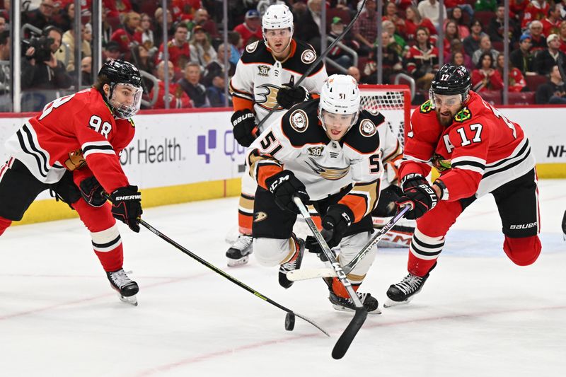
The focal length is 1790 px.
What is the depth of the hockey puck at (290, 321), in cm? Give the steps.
Edges: (290, 312), (288, 331)
Actual span: about 6.5 cm
Span in the image = sqrt((290 - 288)^2 + (331 - 312)^2) = 19 px
Distance from the camera = focal length * actual span / span in the image = 1790 * 6.5 / 19 = 612.4 cm
